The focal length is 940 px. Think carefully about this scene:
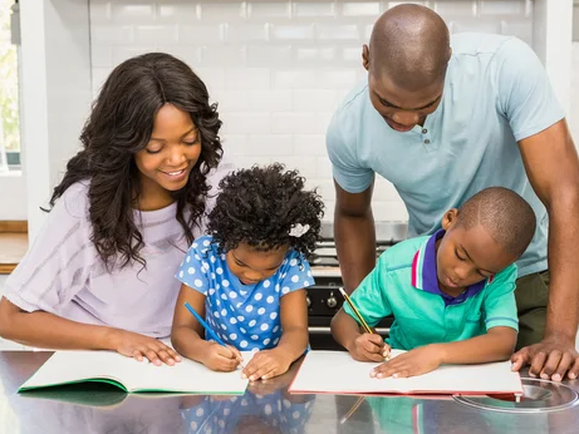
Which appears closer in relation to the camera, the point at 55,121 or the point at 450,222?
the point at 450,222

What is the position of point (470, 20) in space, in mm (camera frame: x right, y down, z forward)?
(696, -756, 3608)

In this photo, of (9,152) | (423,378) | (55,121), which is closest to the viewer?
(423,378)

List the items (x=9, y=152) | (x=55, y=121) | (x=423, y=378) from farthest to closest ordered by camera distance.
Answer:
(x=9, y=152) → (x=55, y=121) → (x=423, y=378)

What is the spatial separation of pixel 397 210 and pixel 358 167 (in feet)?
4.73

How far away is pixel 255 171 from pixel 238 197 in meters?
0.11

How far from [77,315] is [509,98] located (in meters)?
1.07

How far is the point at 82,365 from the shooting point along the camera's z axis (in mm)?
1744

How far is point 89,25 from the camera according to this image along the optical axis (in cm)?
373

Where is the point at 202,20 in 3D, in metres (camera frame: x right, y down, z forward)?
(-0.34, -0.77, 3.70)

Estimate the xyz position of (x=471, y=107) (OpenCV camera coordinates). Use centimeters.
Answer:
(39, -24, 203)

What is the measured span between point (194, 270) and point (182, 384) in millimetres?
404

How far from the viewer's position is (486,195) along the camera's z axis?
1918 mm

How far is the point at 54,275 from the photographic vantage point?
206 centimetres

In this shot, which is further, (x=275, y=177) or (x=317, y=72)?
(x=317, y=72)

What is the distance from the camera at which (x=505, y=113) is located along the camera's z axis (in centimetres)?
203

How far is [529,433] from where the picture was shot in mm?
1394

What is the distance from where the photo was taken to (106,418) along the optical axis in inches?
58.2

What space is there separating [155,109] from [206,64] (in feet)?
5.92

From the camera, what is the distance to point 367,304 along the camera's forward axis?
204 centimetres

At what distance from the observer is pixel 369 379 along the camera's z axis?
1667 millimetres

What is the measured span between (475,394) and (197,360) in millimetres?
525

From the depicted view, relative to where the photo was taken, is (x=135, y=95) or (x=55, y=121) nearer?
(x=135, y=95)
